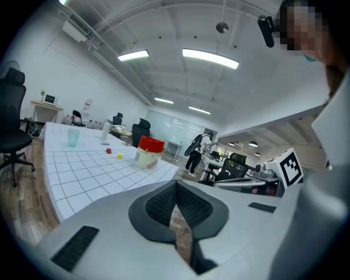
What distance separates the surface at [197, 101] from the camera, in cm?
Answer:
483.0 cm.
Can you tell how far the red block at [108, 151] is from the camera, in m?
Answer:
0.496 m.
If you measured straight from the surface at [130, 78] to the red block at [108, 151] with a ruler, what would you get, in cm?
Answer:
464.4 cm.
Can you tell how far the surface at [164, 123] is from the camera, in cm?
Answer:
566.6 cm.
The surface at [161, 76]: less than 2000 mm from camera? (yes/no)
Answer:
No.
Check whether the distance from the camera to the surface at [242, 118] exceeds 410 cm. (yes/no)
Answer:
No.
